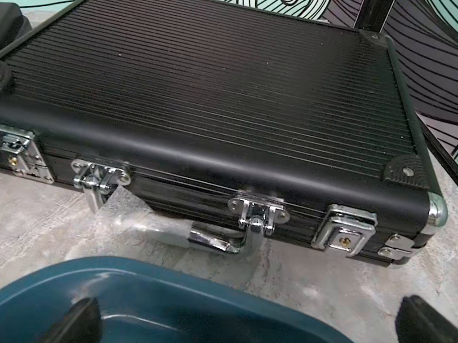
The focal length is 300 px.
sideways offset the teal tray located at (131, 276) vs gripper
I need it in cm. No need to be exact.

5 left

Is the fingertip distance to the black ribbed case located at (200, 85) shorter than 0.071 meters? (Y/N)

N

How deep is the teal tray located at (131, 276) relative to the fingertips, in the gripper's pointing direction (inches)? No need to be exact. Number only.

1

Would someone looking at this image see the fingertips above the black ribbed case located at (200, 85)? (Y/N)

N

